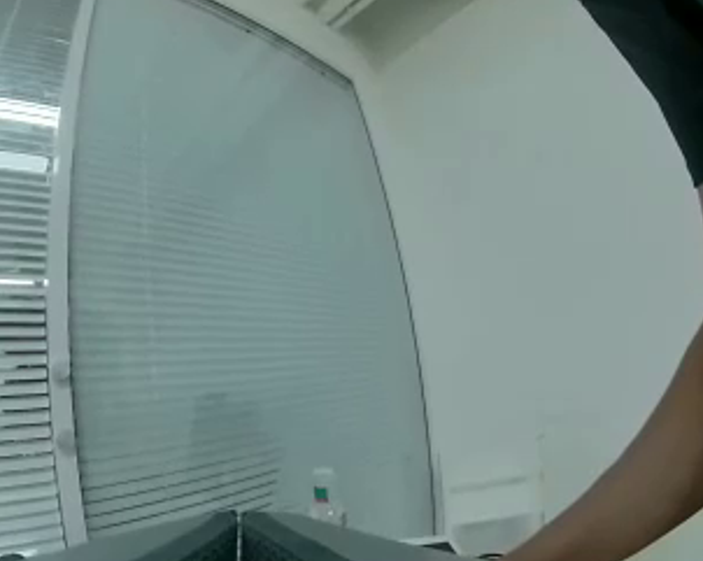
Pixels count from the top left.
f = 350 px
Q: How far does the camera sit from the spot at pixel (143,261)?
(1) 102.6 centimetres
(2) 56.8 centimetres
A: 2
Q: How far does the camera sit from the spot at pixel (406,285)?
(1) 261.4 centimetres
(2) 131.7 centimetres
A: 2
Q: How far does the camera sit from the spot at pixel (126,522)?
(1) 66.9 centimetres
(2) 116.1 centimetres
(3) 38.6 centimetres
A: 3
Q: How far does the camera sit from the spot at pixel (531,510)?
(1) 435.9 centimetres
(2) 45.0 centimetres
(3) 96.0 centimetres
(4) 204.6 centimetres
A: 3
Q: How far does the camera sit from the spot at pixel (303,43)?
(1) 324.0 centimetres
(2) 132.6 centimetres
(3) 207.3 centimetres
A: 2
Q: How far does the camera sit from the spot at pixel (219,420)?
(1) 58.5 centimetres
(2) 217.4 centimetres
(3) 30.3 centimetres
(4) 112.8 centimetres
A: 1
